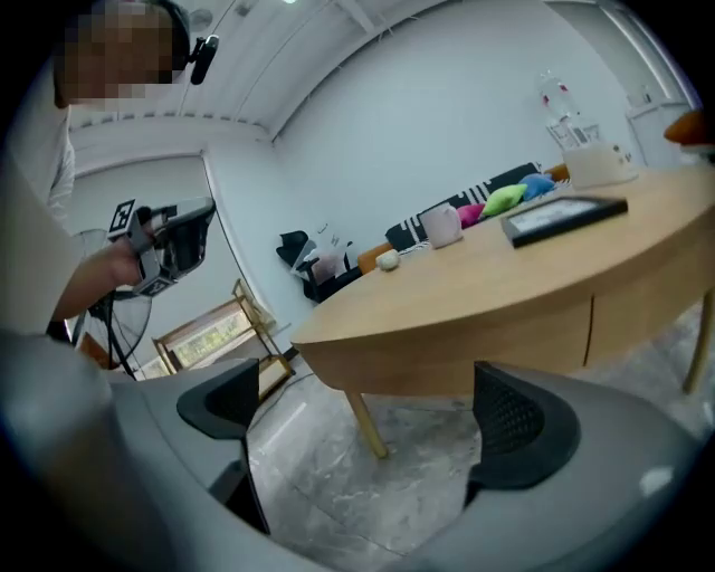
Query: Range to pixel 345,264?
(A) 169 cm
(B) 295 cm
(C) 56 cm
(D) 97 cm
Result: A
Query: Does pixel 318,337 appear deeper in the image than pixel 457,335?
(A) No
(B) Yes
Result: B
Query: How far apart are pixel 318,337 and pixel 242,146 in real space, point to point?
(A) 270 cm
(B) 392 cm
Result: A
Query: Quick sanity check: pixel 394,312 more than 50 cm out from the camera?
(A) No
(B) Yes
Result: A
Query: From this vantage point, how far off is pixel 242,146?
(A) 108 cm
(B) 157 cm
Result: B
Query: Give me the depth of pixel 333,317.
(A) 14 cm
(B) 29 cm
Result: B
